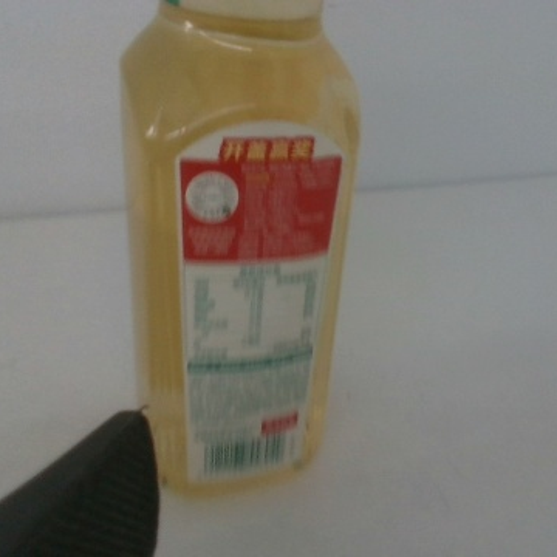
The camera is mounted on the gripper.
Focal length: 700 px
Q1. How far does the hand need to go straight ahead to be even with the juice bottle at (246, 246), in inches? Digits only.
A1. 2.9

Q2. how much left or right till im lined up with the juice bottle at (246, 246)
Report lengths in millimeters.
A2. 29 to the left

